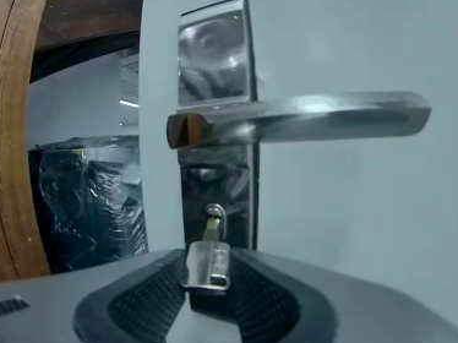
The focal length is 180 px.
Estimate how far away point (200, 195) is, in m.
0.157
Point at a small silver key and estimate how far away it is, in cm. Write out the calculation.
Location: (207, 262)
Opposite edges: (187, 249), (229, 249)
Span in pixels = 229 - 187 = 42 px
Real span ≈ 2.5 cm
Distance = focal length * real span / span in pixels = 180 * 2.5 / 42 = 10.7 cm
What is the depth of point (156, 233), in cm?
19.0
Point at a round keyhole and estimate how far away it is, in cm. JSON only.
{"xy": [212, 213], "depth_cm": 15.3}
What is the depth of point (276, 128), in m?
0.077
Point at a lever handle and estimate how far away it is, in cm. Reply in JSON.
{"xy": [305, 118], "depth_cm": 7.0}
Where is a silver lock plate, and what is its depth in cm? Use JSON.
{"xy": [217, 63], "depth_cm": 14.4}
